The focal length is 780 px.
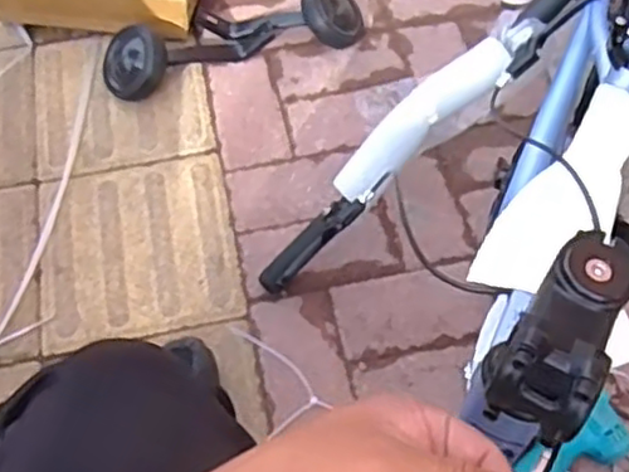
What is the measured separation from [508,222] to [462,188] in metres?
0.47

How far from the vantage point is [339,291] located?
985 millimetres

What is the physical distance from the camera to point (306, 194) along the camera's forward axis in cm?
105.5

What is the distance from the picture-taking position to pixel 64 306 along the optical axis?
0.97 m

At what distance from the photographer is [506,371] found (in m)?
0.34

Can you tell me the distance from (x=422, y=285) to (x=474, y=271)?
410mm

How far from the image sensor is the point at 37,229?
3.356 feet

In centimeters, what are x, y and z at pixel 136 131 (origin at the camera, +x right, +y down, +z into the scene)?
(-25.6, -15.2, 110.3)

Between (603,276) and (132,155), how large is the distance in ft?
2.72

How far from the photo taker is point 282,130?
43.47 inches

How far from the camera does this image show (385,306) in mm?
975

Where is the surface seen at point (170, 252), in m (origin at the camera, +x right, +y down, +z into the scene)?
(-0.187, 0.018, 1.011)

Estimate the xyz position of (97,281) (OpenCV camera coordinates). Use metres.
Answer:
(-0.274, 0.054, 0.987)

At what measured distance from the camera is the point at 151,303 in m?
0.98

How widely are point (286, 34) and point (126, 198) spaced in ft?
1.15

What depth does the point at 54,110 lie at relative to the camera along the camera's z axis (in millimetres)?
1129
